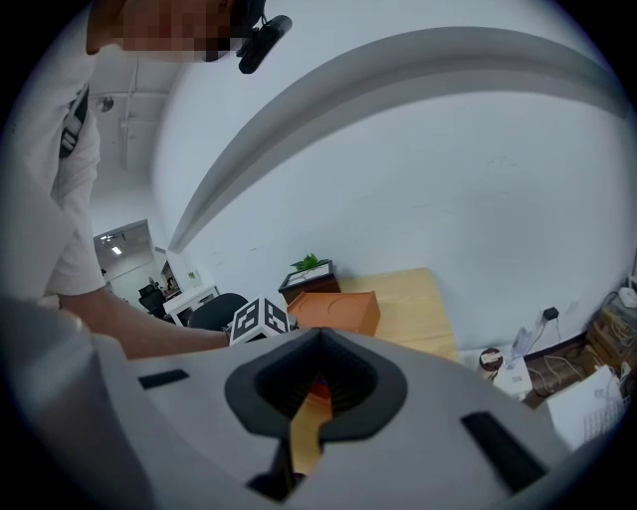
1. what is distance of pixel x=354, y=152 to the camera
Use centimetres. Answer in a sentence.
That's 48.4 cm.
2. what is distance of pixel x=445, y=296 to the camera
Use centimetres. Answer in a sentence.
That's 50.3 cm.
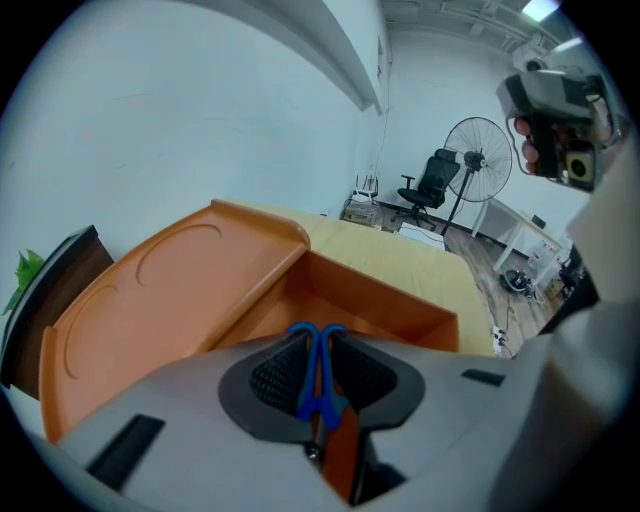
3. what is distance of pixel x=280, y=165 to the camera
Use centimetres. Answer in a sentence.
That's 58.0 cm.
4. what is distance of pixel x=374, y=280 to the camera
Use centimetres. Answer in a sentence.
That's 10.8 cm.
